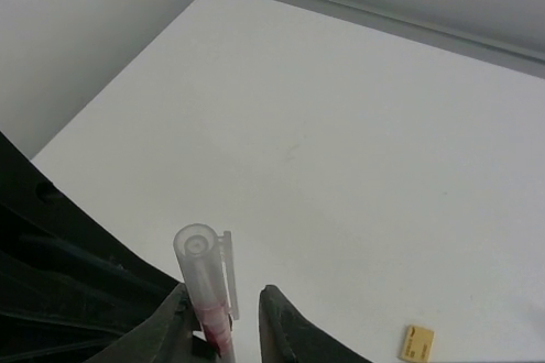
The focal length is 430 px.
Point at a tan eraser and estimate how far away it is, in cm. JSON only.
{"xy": [416, 348], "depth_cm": 37.8}
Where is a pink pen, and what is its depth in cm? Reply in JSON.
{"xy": [203, 252], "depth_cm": 11.0}
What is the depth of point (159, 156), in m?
0.590
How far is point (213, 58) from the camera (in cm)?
65.6
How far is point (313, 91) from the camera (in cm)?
56.7
